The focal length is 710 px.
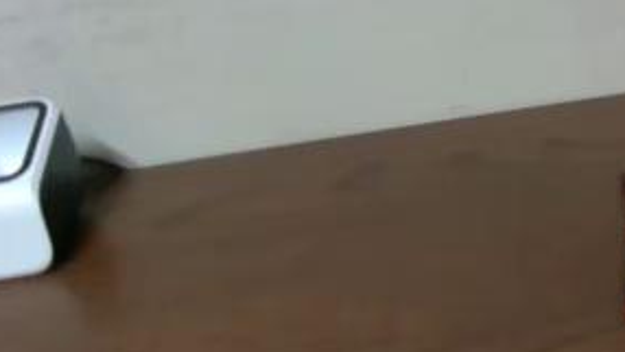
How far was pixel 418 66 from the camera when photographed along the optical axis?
594 millimetres

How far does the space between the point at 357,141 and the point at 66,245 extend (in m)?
0.242

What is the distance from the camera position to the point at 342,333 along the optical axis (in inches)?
15.11

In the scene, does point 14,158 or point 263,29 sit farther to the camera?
point 263,29

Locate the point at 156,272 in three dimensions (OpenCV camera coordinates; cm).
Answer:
(-10.2, 6.4, 48.2)

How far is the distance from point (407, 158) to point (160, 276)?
8.25 inches

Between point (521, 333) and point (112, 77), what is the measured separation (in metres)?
0.402

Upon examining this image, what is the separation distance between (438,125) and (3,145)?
1.094 feet

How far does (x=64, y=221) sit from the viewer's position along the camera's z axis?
1.753 ft

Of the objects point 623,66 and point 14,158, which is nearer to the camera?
point 14,158

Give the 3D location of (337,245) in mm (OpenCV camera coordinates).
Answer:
(18, 46, 467)

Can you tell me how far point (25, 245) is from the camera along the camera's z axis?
48.8cm

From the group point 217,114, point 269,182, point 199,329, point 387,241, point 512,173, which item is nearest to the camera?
point 199,329

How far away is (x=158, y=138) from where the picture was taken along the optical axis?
2.065 feet

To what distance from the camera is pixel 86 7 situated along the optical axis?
0.582 m

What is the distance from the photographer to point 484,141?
22.17 inches

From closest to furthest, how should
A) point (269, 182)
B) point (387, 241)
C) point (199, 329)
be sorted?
point (199, 329)
point (387, 241)
point (269, 182)

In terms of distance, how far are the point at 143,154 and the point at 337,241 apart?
0.786 ft

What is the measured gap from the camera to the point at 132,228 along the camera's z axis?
54.4cm

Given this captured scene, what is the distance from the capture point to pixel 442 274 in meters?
0.413

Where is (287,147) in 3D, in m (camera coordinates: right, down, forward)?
(-0.019, -0.024, 0.623)

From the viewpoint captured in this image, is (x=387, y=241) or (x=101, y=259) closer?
(x=387, y=241)

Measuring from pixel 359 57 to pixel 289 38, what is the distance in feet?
0.192
